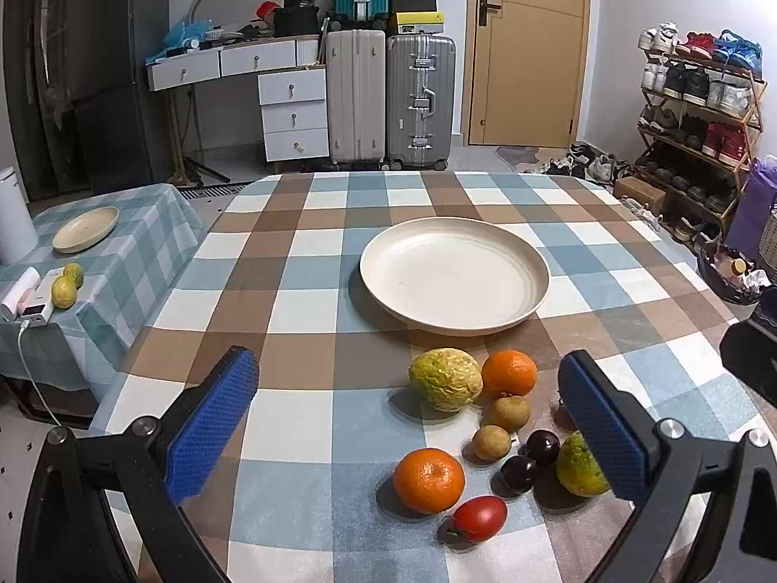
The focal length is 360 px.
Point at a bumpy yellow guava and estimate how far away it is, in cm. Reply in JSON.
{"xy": [445, 379], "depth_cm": 22.7}
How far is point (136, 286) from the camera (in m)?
0.609
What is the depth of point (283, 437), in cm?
22.1
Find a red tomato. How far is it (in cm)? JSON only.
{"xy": [479, 518], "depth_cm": 15.5}
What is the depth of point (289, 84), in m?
1.608
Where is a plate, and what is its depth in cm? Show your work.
Position in the image: (455, 283)
Opposite edges: (360, 260), (546, 293)
Apparent size = sqrt((546 - 360)^2 + (293 - 260)^2) = 189 px
Real size ≈ 19.6 cm
Depth = focal length * real size / apparent size = 360 * 19.6 / 189 = 37.3 cm
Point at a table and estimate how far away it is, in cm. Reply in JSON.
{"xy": [311, 242], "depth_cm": 45.0}
